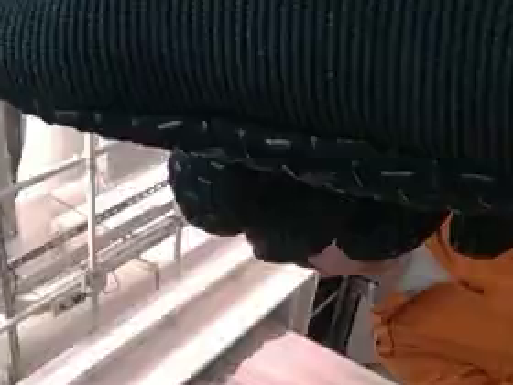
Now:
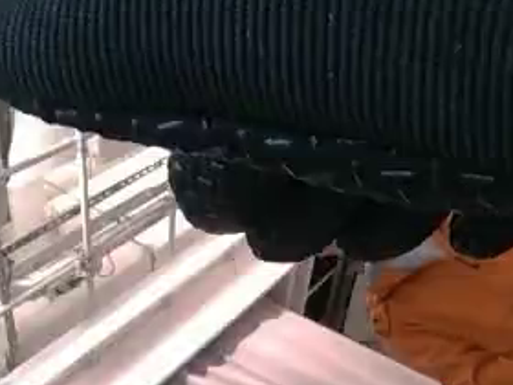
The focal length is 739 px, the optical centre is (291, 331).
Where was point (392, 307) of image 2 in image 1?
[396, 329]
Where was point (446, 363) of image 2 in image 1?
out of view
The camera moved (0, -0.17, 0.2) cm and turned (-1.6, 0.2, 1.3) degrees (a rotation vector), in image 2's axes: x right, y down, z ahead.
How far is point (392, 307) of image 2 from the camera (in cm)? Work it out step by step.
Match in image 1: (396, 329)
Lens distortion: small
Without the rotation = (396, 329) rotated by (1.6, -0.2, -1.3) degrees = (393, 306)
Shift in x = 393 - 392 = 1 px, too small to triangulate
Estimated depth ≈ 127.4 cm
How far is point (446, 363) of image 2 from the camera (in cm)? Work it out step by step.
Match in image 1: out of view, so can't triangulate
Estimated depth ≈ 126.3 cm
